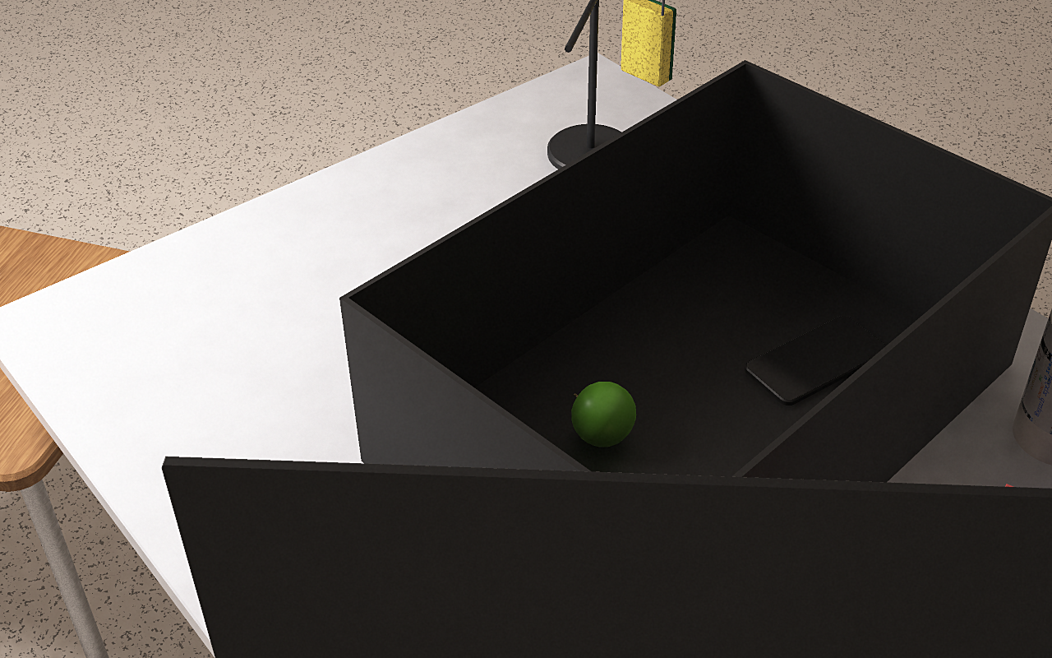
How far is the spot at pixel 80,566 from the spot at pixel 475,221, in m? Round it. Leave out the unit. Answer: 1.1
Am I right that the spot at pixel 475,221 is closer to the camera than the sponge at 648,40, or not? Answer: Yes.
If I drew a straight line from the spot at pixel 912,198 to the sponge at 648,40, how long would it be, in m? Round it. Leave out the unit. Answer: 0.4
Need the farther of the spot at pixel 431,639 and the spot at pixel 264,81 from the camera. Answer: spot at pixel 264,81
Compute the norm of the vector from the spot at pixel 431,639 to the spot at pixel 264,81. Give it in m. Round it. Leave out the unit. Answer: 2.6
